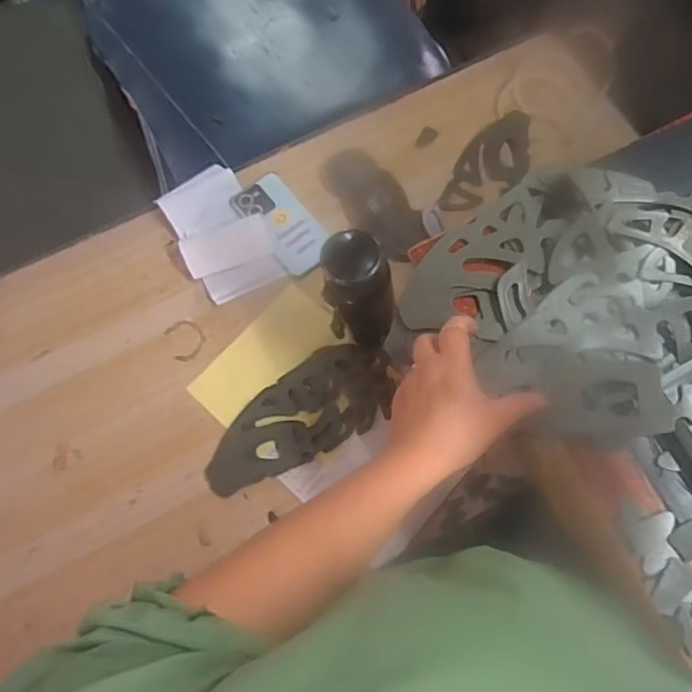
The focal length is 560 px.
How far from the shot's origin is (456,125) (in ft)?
2.766

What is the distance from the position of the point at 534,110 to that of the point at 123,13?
99.9 centimetres

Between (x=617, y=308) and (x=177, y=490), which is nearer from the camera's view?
(x=617, y=308)

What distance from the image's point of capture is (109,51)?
129.7 cm

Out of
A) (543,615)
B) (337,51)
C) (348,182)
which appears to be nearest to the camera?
(543,615)

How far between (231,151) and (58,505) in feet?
2.315

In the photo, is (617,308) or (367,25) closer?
(617,308)

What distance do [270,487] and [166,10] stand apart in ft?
3.658

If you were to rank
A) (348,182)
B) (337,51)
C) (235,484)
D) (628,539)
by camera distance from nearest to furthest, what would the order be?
(628,539), (235,484), (348,182), (337,51)

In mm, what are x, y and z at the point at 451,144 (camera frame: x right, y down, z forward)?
(165, -315, 831)

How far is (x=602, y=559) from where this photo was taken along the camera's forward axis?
420 mm

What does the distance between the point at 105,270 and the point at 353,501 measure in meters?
0.657

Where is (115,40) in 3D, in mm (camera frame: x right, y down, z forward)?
(-502, -681, 1280)

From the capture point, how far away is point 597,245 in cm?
45.6

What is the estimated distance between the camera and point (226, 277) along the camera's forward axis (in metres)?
0.818

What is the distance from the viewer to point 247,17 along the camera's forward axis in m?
1.237

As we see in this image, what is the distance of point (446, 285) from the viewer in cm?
48.9

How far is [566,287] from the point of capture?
0.465 metres

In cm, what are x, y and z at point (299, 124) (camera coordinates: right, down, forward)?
(-9.4, -46.7, 116.4)

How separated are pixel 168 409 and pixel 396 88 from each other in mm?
801

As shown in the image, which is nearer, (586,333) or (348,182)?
(586,333)

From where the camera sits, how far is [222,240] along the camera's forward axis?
32.49 inches

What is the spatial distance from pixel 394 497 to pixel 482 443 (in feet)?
0.252
